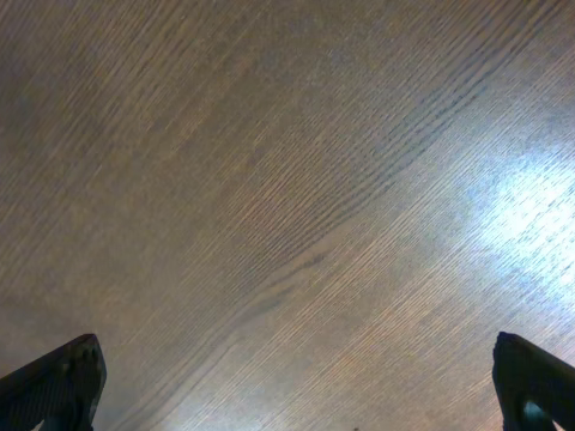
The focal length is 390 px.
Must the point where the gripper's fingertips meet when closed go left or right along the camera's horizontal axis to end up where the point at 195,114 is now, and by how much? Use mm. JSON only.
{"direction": "left", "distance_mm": 64}

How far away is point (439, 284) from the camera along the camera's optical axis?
0.30 metres

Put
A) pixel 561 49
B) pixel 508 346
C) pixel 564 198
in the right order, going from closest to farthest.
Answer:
pixel 508 346, pixel 561 49, pixel 564 198

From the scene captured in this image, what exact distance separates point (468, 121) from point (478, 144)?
0.059ft

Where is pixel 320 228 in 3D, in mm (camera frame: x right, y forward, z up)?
(25, 290, -9)

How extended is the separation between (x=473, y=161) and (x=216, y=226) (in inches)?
7.57

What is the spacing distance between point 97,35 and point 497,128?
0.913 feet

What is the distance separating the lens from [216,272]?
0.30m

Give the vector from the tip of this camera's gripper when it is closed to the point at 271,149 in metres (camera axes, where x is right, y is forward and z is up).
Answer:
(-0.012, 0.179, 0.081)

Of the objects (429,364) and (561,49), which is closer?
(561,49)

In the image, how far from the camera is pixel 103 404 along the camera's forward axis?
1.100 ft

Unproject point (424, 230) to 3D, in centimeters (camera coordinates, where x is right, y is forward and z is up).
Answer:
(10.2, 28.9, -1.1)

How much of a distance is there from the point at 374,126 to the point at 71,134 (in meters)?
0.21

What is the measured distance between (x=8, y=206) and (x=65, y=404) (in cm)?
26.1

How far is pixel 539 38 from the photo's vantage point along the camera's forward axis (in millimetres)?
252

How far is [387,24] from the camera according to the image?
9.86 inches

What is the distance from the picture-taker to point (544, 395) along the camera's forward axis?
7.2 cm

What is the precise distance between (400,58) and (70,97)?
8.88 inches

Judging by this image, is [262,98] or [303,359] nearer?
[262,98]

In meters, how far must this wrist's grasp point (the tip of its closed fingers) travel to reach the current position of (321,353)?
0.24

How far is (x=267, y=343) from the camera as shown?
0.32 m

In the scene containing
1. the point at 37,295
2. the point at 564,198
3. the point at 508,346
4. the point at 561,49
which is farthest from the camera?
the point at 37,295

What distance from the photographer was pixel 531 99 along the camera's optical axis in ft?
0.86

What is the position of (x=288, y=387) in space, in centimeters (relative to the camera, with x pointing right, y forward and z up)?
(0.1, 33.0, -14.6)

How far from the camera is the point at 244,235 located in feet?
0.96

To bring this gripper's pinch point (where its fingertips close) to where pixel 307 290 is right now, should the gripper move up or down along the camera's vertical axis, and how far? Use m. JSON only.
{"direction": "down", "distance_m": 0.024}

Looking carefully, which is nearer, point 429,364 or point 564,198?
point 564,198
